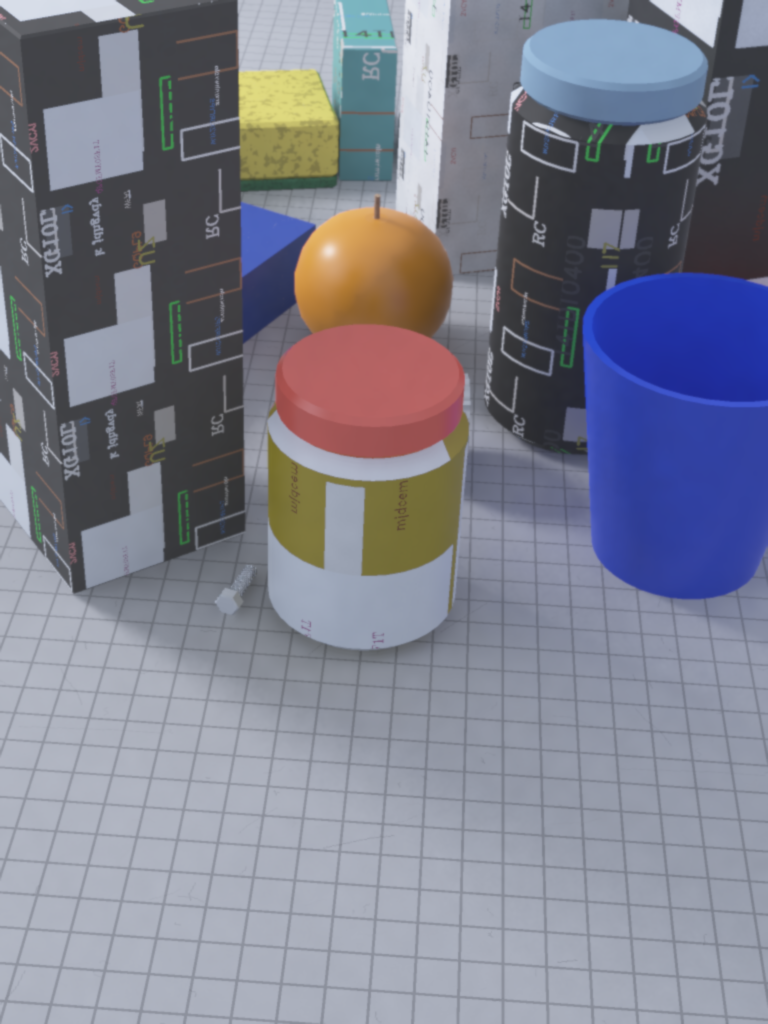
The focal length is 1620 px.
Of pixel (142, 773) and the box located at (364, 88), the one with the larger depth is the box located at (364, 88).
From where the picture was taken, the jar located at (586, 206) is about 573 mm away.
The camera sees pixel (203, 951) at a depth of 442 mm.
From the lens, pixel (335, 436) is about 490 mm away.
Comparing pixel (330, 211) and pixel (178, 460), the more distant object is pixel (330, 211).
